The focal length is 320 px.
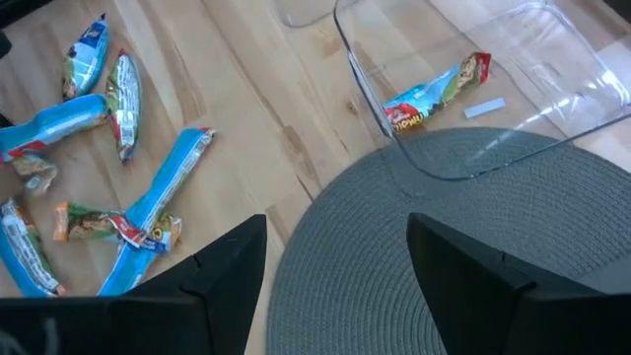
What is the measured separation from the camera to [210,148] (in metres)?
0.341

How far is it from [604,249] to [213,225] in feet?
1.133

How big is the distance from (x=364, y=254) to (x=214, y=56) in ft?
0.909

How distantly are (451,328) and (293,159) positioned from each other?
256 millimetres

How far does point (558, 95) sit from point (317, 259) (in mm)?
279

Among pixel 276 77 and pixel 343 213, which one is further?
pixel 276 77

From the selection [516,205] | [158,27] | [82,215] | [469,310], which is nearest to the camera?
[469,310]

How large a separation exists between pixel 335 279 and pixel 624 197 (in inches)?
10.17

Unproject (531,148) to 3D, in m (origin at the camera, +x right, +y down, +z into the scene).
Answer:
(0.203, -0.025, 0.295)

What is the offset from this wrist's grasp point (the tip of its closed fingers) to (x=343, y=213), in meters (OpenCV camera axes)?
(0.018, 0.017, 0.193)

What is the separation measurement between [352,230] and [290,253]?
6.2 cm

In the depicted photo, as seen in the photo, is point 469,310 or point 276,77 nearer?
point 469,310

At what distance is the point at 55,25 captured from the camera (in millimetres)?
421

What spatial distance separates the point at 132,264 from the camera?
289mm

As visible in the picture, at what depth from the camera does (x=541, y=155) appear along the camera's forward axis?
0.292 m

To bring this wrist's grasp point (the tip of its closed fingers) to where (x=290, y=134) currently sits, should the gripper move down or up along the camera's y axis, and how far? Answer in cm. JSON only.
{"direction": "up", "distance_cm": 6.1}

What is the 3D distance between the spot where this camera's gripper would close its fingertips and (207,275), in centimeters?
5.5

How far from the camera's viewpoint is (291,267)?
295mm

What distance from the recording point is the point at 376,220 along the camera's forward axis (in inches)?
11.67

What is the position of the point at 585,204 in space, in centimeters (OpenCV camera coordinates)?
(23.7, 2.5, 27.6)

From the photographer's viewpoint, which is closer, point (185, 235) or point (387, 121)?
point (387, 121)

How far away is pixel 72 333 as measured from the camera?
0.033 meters

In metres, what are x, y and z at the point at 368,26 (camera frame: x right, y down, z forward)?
(0.062, -0.167, 0.356)

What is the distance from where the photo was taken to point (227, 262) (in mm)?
69

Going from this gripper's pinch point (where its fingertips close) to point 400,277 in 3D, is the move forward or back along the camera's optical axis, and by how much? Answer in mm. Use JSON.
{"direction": "forward", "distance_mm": 171}

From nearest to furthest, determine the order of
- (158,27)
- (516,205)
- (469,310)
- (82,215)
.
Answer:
1. (469,310)
2. (516,205)
3. (82,215)
4. (158,27)

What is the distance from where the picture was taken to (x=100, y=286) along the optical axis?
0.315 metres
